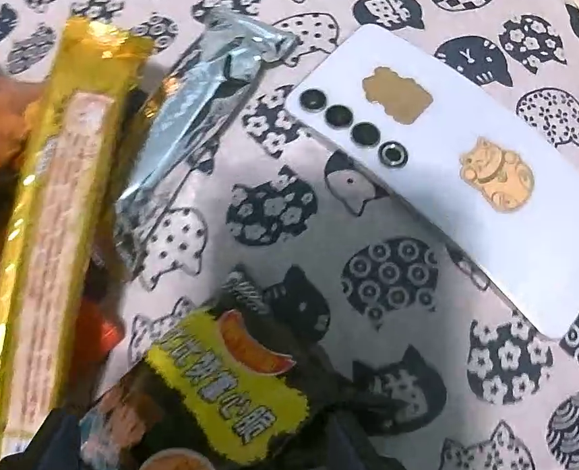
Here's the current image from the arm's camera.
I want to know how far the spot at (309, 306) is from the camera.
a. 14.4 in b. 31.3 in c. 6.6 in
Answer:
c. 6.6 in
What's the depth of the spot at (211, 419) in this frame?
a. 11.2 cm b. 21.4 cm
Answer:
a. 11.2 cm
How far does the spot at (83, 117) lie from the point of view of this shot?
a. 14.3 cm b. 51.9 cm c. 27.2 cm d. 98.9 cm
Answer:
a. 14.3 cm
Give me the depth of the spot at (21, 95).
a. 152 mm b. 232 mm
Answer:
a. 152 mm
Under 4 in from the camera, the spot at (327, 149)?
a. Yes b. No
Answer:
b. No
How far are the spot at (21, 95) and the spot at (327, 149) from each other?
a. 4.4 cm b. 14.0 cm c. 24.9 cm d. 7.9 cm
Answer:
b. 14.0 cm
